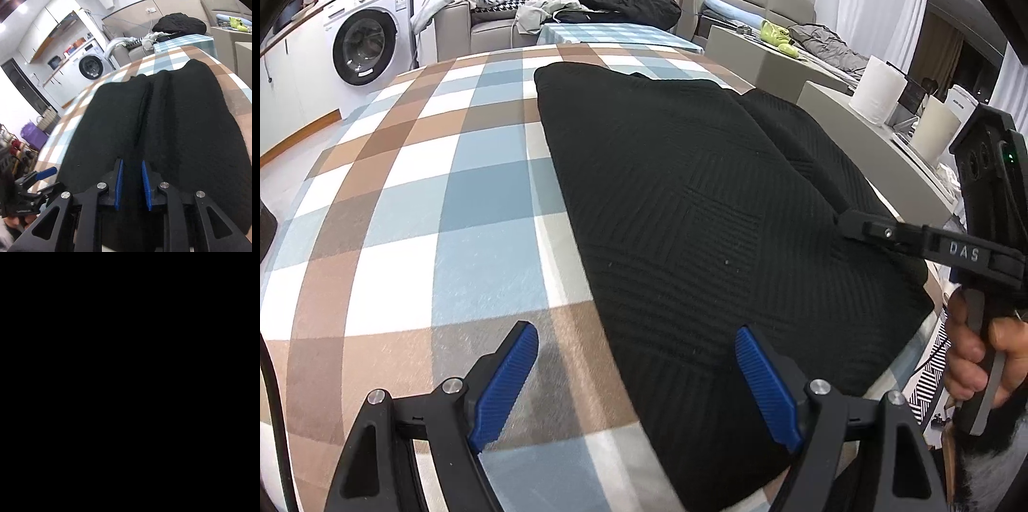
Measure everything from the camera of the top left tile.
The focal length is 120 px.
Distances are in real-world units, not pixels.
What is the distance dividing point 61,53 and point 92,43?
4.077ft

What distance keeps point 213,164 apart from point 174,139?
0.060m

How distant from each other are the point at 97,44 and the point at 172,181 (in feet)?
7.981

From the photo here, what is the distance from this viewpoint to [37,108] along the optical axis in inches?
108.41

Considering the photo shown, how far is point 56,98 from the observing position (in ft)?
9.808

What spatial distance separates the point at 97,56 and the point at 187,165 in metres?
2.375

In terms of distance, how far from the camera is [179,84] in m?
0.214

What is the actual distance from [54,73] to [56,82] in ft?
0.934

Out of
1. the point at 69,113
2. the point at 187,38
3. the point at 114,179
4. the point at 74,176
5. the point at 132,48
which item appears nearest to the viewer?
the point at 114,179

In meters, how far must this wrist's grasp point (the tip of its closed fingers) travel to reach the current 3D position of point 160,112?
0.095

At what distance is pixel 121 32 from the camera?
6.197 feet

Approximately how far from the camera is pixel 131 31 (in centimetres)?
185.9

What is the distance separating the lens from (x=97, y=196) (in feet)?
0.211

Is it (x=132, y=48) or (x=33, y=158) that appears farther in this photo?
(x=132, y=48)

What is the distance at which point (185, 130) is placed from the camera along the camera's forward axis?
5.74 inches

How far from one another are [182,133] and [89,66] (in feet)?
8.411

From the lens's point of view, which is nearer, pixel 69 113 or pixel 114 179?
pixel 114 179

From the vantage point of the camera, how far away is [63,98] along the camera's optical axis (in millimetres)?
2983

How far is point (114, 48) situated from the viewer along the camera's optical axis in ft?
5.483

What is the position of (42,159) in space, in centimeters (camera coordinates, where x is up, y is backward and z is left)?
(-14.5, -42.3, 38.4)

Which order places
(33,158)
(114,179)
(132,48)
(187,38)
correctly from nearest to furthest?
(114,179) < (187,38) < (33,158) < (132,48)

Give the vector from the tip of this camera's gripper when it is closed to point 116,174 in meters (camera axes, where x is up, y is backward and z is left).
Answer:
(0.004, 0.034, 0.016)

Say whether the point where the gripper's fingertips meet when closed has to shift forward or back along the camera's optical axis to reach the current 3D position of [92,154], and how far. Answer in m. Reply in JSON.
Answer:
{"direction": "forward", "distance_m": 0.062}

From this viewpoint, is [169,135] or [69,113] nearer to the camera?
[169,135]

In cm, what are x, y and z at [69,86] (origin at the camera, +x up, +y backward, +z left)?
(101.8, -265.4, 144.9)

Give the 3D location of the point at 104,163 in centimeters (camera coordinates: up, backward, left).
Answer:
(-5.5, -16.6, 3.2)

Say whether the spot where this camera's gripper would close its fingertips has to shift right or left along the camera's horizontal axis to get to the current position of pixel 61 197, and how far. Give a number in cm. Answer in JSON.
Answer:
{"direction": "left", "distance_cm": 5.2}
